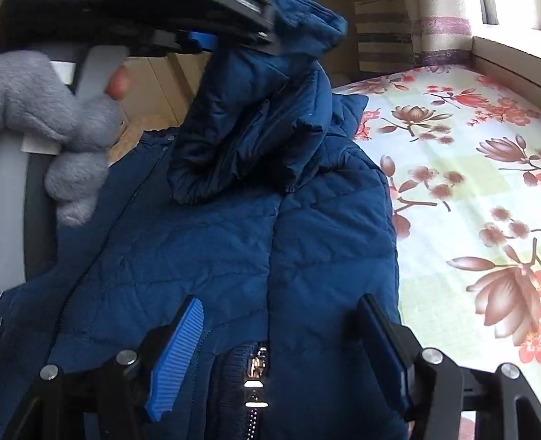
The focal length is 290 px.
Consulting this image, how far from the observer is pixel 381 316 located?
9.4cm

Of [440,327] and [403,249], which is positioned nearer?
[440,327]

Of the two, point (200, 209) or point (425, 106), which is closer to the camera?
point (200, 209)

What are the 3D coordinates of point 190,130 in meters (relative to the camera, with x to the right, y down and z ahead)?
(-0.059, -0.065, 0.198)

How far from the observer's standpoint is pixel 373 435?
0.259ft

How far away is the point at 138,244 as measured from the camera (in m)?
0.227

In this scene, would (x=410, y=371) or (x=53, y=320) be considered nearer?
(x=410, y=371)

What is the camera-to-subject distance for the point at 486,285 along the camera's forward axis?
0.403 feet

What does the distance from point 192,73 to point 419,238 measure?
3.693ft

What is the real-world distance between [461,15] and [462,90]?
0.146 meters

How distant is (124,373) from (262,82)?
174 mm

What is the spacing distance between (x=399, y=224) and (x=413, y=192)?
0.037 meters

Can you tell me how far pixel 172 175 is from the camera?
22.9cm

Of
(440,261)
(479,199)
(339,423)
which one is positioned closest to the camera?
(339,423)

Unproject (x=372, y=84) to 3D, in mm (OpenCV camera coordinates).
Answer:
(158, -214, 397)

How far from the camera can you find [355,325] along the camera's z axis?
0.388 ft

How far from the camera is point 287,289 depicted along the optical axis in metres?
0.147

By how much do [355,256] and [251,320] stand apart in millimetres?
64

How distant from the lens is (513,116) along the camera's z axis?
224 millimetres

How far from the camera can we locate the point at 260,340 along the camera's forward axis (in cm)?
13.3

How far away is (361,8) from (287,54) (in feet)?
2.344

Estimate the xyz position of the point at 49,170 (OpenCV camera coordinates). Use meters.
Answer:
(-0.091, -0.021, 0.091)

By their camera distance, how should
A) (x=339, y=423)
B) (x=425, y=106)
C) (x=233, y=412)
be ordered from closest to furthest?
(x=339, y=423), (x=233, y=412), (x=425, y=106)
